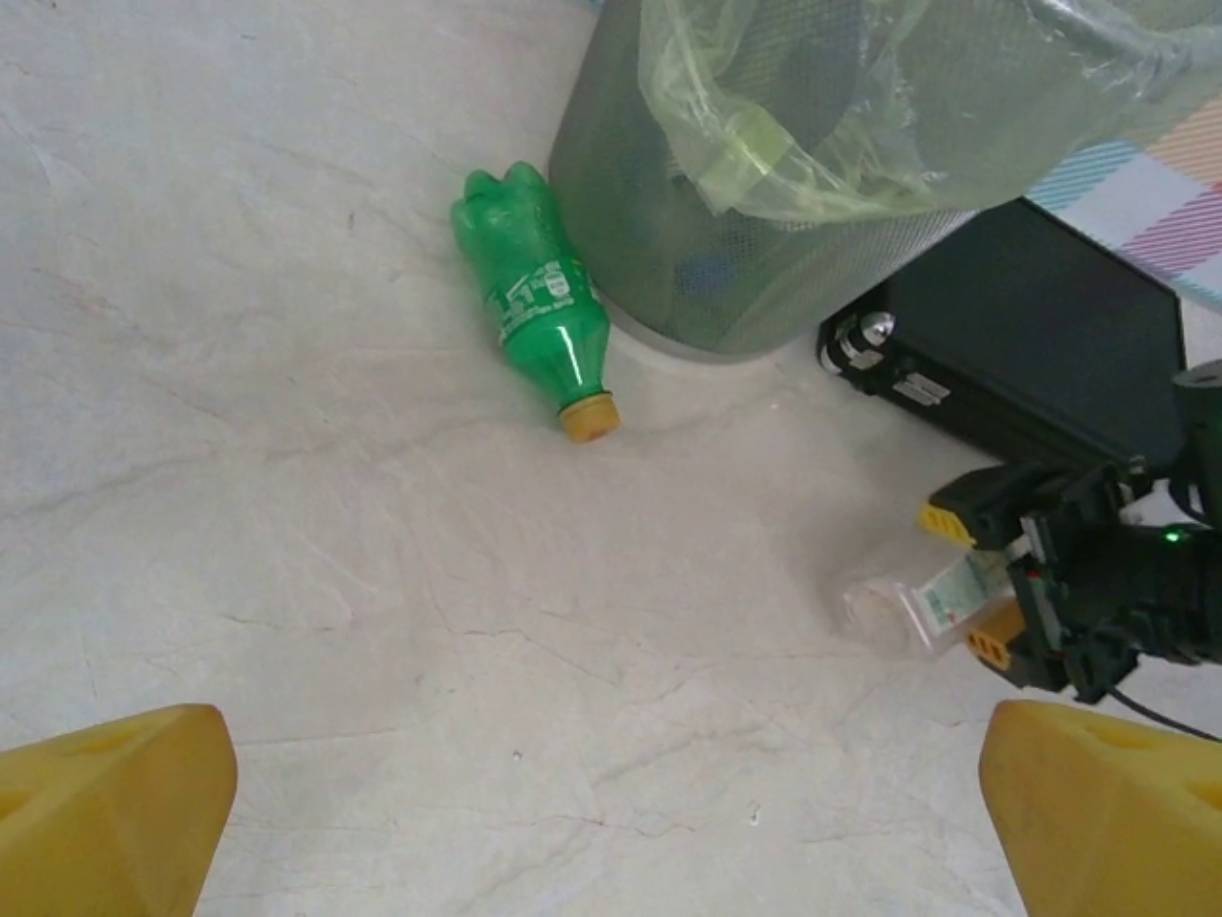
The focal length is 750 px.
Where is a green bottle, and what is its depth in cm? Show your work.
Position in the image: (516, 243)
Edges: (484, 172), (600, 436)
Apparent span = √((600 - 484)² + (436 - 172)²) = 288 px
True span ≈ 16.1 cm
Depth = focal length · true span / apparent span = 750 · 16.1 / 288 = 41.9 cm
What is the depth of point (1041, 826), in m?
0.083
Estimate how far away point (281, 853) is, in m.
0.319
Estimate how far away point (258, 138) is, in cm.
42.9
